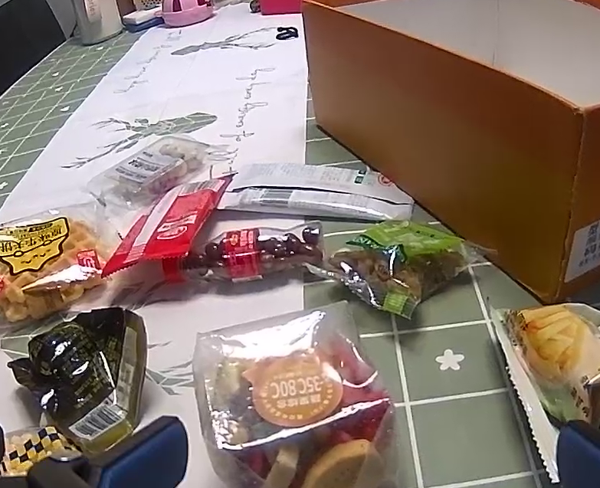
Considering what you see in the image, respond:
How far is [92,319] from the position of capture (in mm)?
314

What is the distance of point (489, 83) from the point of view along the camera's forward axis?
27.6 centimetres

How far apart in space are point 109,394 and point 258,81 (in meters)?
0.446

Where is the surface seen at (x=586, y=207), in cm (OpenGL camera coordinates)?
(13.9, 1.9, -25.8)

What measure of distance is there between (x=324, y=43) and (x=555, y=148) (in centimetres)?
24.1

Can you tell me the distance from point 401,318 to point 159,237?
0.520 ft

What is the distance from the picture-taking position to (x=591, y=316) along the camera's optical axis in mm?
249

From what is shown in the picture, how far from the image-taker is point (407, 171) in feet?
1.284

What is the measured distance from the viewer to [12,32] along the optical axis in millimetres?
955

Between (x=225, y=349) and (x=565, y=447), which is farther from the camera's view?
(x=225, y=349)

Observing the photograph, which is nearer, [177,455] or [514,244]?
[177,455]

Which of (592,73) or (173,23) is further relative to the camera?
(173,23)

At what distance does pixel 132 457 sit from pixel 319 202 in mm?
298

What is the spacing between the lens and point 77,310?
0.357 metres

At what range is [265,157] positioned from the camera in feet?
1.582

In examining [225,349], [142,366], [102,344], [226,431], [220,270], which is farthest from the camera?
[220,270]

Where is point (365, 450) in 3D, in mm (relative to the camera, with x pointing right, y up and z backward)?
(22, -74, -197)

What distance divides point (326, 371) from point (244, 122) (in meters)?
0.384

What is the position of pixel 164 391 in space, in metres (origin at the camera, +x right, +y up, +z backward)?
(-0.073, -0.076, -0.292)

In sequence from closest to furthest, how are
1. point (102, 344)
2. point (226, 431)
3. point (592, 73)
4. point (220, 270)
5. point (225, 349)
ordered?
point (226, 431), point (225, 349), point (102, 344), point (220, 270), point (592, 73)

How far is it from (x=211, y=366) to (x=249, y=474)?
0.045 m

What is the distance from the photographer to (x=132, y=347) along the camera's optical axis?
283 millimetres

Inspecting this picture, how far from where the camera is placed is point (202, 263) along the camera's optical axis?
13.57 inches
